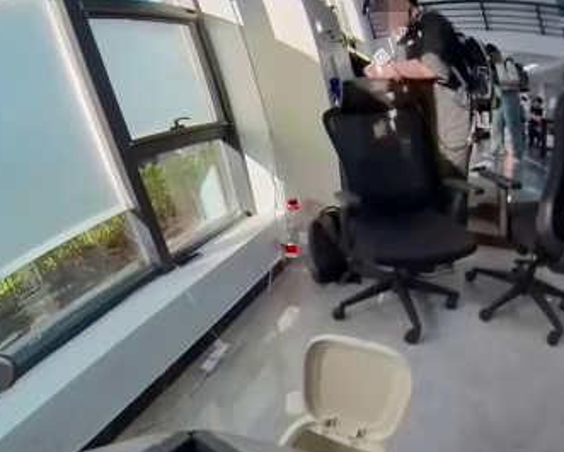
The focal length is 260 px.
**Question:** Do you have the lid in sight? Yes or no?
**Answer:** Yes

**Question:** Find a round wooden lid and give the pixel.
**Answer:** This photo doesn't show any round wooden lid.

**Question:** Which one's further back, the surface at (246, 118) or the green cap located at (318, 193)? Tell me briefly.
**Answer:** I can't answer that: there isn't a green cap in the photo.

